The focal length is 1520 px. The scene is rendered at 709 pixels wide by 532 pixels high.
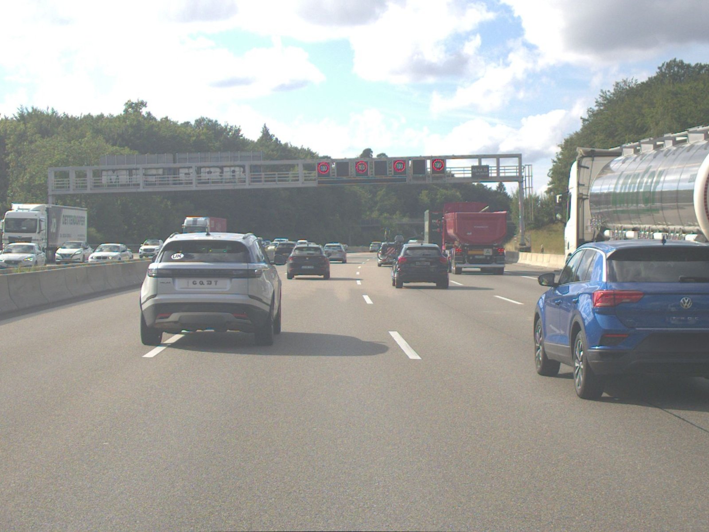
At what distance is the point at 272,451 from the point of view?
1109 centimetres

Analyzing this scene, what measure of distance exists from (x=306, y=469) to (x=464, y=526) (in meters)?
2.22

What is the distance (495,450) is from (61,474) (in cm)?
325

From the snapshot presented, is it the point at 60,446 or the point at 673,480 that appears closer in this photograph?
the point at 673,480

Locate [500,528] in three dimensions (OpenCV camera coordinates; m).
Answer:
(0.78, 1.39, 8.12)

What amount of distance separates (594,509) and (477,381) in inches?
309

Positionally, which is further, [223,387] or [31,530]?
[223,387]

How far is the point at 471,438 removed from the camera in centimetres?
1180

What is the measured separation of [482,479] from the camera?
32.4ft

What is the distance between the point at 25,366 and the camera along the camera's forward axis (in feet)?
58.9

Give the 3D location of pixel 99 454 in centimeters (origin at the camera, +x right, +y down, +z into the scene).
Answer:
(-182, 133, 1077)

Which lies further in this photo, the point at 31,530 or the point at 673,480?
the point at 673,480

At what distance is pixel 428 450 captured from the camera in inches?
440

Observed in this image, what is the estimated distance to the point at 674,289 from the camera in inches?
510

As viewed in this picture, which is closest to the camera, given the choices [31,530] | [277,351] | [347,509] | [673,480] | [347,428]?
[31,530]

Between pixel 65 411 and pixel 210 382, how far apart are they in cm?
297

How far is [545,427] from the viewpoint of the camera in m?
12.6

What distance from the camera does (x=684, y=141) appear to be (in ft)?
103

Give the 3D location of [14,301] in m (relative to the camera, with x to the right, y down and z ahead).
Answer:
(-7.00, 0.73, 31.12)

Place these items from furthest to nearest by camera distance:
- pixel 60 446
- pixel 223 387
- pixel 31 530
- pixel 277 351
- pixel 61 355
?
pixel 277 351 → pixel 61 355 → pixel 223 387 → pixel 60 446 → pixel 31 530

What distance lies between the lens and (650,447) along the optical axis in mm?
11411

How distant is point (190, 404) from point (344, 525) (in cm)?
610

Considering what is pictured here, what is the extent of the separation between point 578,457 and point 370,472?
167 cm
